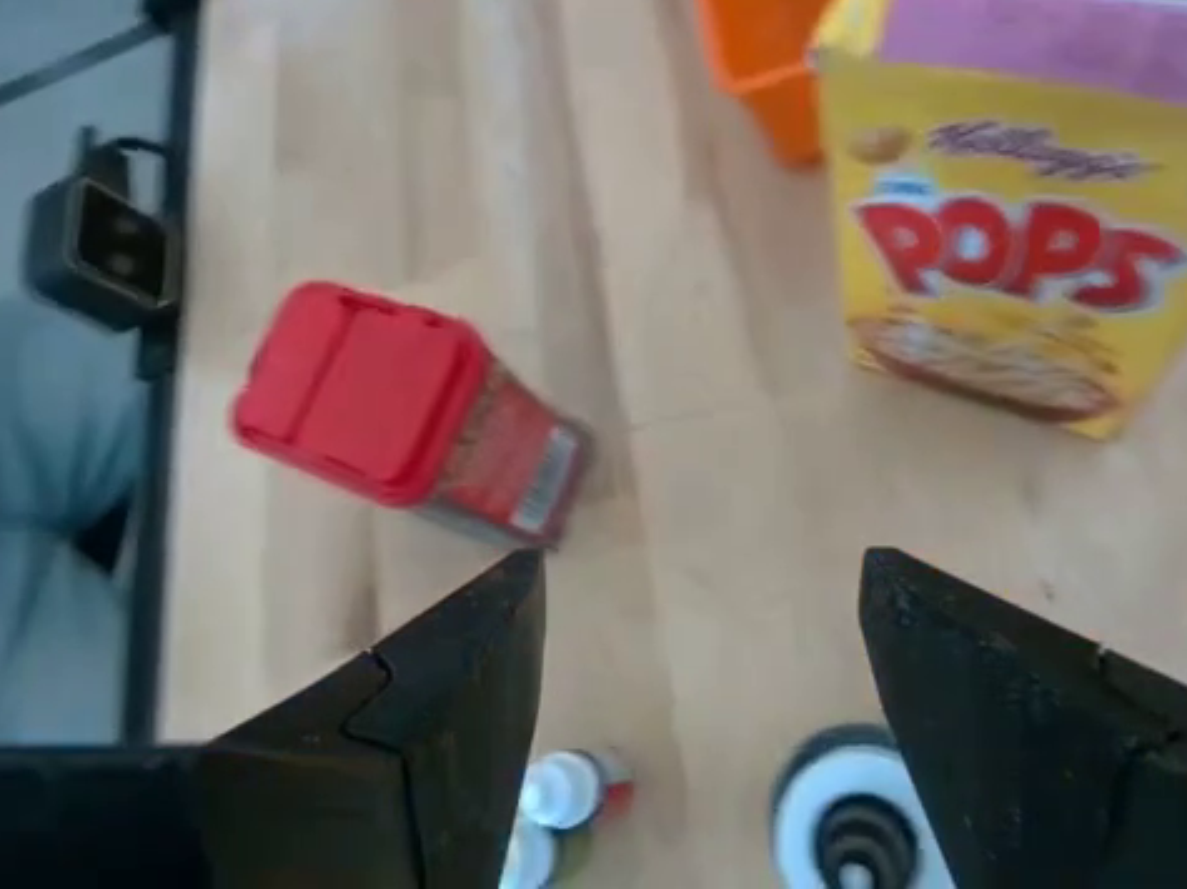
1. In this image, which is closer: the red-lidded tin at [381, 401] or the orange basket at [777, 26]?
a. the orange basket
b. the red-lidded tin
b.
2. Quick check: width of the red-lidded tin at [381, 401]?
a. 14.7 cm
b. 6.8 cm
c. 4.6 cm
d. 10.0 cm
c.
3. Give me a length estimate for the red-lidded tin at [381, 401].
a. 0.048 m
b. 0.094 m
b.
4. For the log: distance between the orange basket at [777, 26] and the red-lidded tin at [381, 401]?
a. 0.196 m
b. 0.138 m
a.
